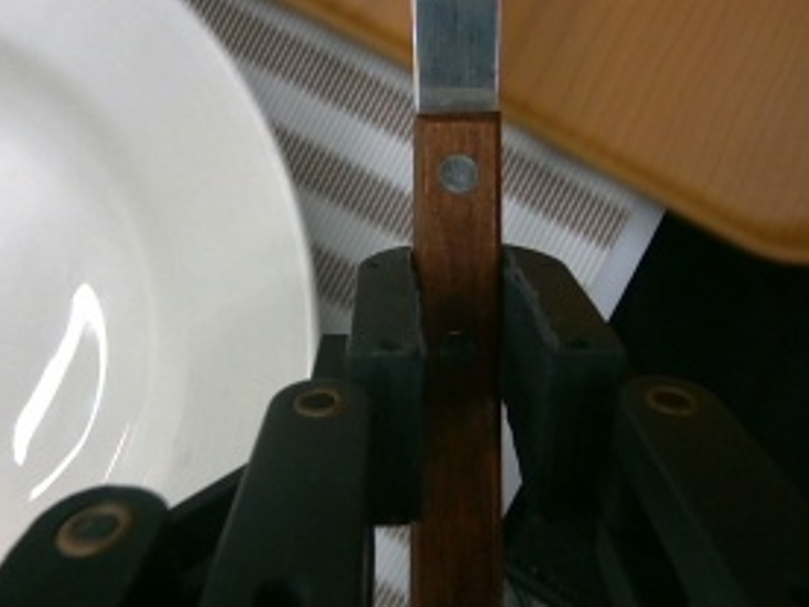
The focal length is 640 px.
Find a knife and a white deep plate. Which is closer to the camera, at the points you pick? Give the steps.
Knife: pixel (470, 464), depth: about 9.1 cm
White deep plate: pixel (48, 288), depth: about 16.3 cm
Compare the depths: 9.1 < 16.3
Closer to the camera: knife
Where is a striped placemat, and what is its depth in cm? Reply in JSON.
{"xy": [332, 92], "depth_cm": 16.6}
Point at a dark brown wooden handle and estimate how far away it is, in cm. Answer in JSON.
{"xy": [458, 555], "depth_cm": 8.9}
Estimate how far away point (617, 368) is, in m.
0.07
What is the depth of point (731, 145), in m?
0.16
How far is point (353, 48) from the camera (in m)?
0.17
